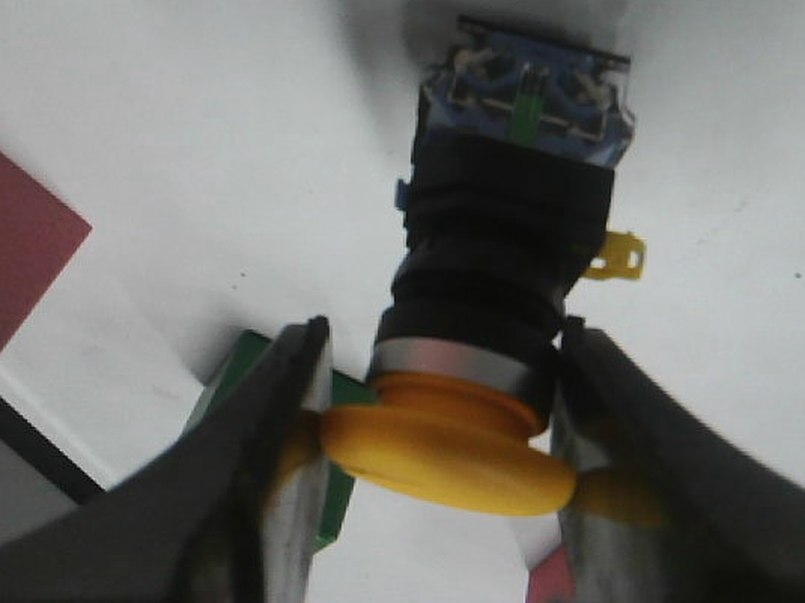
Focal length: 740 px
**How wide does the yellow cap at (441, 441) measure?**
The breadth of the yellow cap at (441, 441) is about 0.6 inches.

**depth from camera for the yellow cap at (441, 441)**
The yellow cap at (441, 441) has a depth from the camera of 3.6 inches.

